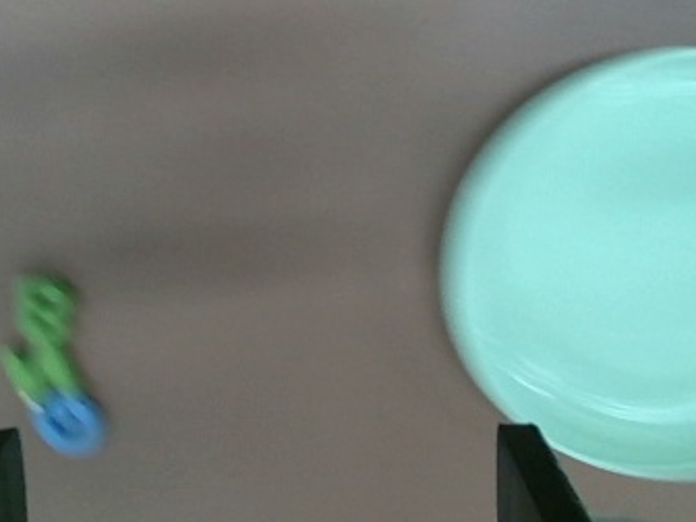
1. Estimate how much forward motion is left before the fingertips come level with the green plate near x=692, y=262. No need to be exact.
0.20 metres.
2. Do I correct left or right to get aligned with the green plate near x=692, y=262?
From what I can see, right.
